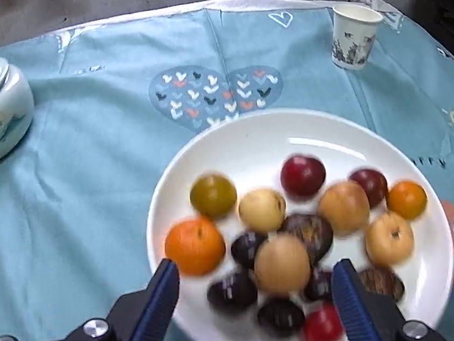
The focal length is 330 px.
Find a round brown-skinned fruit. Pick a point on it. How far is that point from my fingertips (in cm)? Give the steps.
Where the fingertips would meet: at (253, 266), depth ≈ 13.1 cm
Round brown-skinned fruit: at (312, 230), depth ≈ 24.8 cm
Forward = object depth − fingertip depth = 24.8 − 13.1 = 11.7 cm
Right of the fingertips ≈ 4.5 cm
Down from the fingertips ≈ 0.3 cm
Distance = √(forward² + right² + down²) = √(11.7² + 4.5² + 0.3²) = 12.5 cm
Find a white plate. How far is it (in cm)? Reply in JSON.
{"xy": [249, 147], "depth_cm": 31.5}
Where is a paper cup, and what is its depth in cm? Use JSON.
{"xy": [354, 25], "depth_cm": 39.0}
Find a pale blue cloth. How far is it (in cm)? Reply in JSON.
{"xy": [46, 232], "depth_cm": 25.3}
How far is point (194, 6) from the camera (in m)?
0.512
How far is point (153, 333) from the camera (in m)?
0.086
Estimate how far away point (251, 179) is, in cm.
30.4
